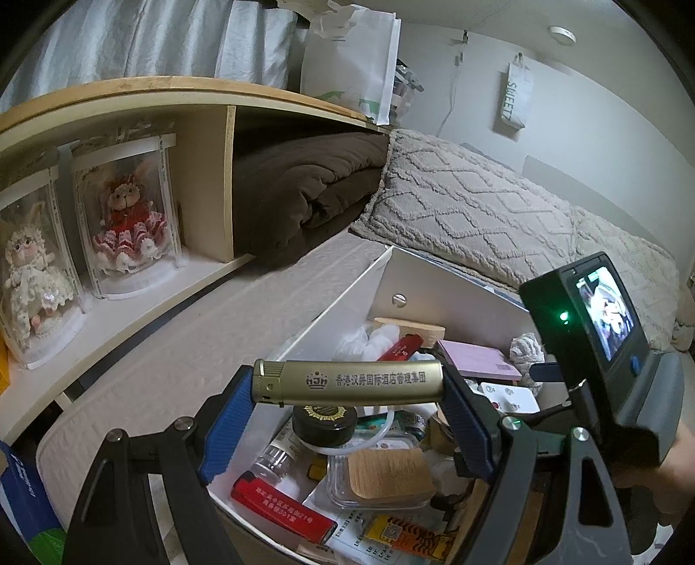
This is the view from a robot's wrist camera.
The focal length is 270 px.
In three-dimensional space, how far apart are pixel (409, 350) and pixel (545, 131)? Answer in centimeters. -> Approx. 122.3 cm
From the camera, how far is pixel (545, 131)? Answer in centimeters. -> Approx. 74.3 cm
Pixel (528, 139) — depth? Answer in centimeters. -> Approx. 80.7 cm
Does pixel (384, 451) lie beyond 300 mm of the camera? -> Nope
